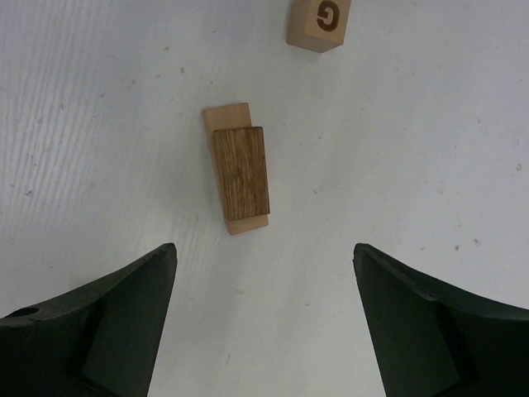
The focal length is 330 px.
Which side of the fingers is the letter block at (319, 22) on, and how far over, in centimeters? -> Right: 3.3 cm.
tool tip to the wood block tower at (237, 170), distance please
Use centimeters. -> 7.7 cm.
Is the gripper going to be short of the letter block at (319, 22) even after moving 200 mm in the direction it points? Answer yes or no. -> No.
